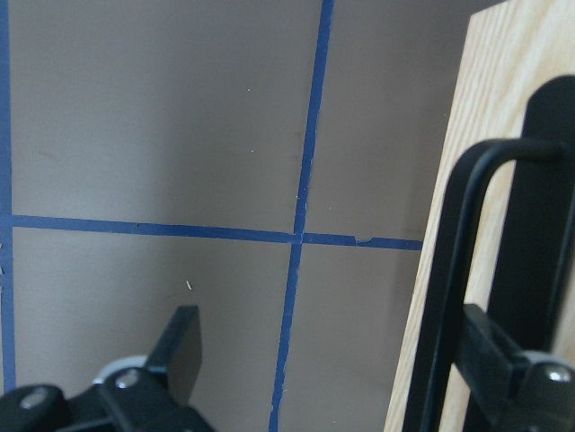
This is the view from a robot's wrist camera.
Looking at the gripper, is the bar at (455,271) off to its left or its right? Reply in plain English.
The bar at (455,271) is positioned to the gripper's right.

